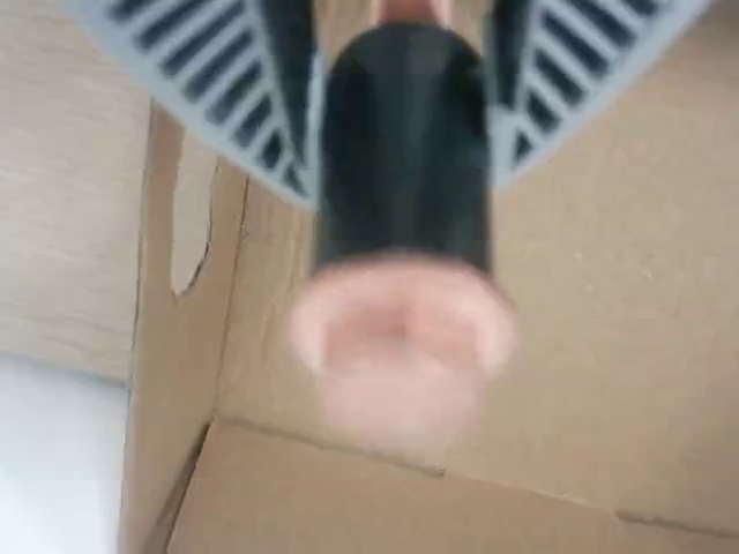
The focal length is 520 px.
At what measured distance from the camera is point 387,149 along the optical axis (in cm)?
10.1

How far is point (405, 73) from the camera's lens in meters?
0.108

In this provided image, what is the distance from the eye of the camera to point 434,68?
11.0cm

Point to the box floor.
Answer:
(647, 347)

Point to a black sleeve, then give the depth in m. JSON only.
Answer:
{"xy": [404, 151], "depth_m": 0.100}
